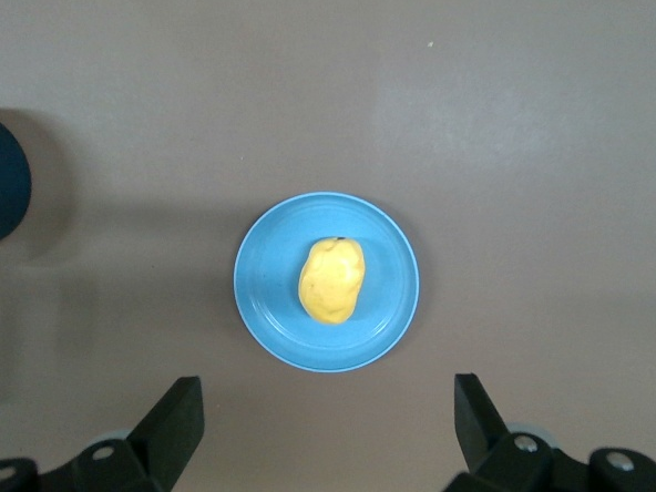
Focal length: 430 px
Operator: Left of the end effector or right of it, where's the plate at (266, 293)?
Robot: left
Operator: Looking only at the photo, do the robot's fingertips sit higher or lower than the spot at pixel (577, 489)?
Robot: higher
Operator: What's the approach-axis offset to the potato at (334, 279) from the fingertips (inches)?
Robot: 10.2
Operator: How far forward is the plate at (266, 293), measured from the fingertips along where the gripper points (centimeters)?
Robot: 30.8
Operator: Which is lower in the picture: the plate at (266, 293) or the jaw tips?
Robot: the jaw tips
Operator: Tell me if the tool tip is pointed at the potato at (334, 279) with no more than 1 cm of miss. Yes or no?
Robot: no
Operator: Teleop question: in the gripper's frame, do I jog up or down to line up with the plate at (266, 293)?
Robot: down
